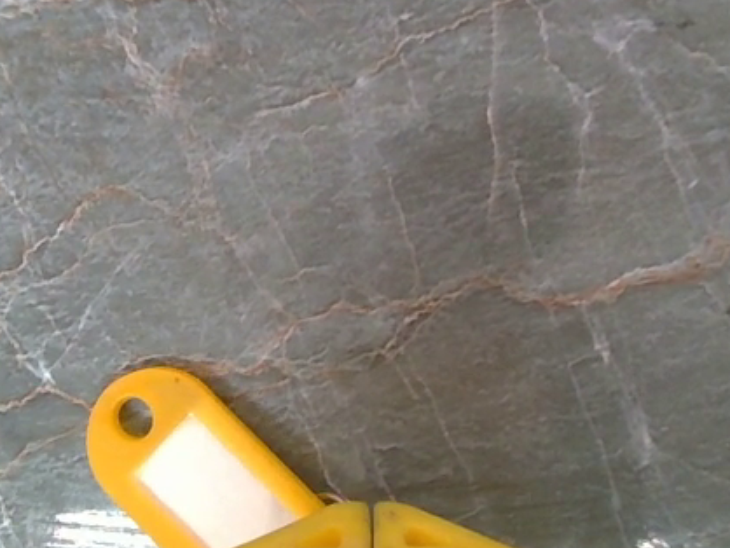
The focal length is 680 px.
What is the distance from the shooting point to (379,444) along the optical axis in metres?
0.100

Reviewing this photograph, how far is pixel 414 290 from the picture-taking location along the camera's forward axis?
9.6 cm

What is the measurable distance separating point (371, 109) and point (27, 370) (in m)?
0.066

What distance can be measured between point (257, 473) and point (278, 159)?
4.5cm

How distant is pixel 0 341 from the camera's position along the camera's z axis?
10.6 cm

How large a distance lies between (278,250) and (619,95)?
5.1 centimetres

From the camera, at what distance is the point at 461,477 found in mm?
99

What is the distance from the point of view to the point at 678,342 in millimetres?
92

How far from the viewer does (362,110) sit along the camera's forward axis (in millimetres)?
94

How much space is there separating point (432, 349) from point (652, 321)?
0.100 ft

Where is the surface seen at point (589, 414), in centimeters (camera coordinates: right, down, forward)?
(3.2, 2.0, 9.5)

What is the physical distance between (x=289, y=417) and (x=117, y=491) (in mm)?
28

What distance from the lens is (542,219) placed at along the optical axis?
9.3cm

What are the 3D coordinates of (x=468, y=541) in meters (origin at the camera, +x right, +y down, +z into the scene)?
(0.012, 0.030, 0.077)

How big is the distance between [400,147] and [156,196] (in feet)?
0.118

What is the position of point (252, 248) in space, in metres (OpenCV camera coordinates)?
(-0.016, -0.004, 0.098)

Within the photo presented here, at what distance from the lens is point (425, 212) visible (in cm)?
9.4

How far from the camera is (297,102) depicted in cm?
9.5
